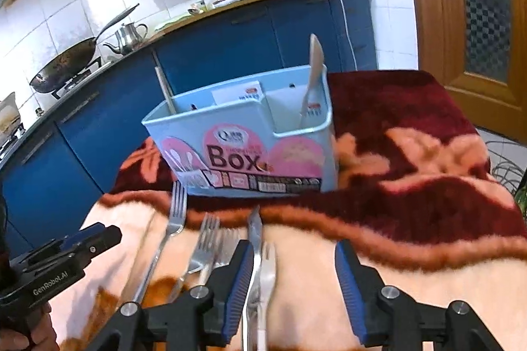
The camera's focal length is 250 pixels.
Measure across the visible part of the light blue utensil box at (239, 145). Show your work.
Real size ≈ 12.4 cm
Edge pixels: (233, 79), (244, 197)
Size in the image = √((244 − 233)² + (197 − 79)²) = 119 px
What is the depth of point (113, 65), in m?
0.502
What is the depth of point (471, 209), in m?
0.175
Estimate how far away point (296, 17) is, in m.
0.876
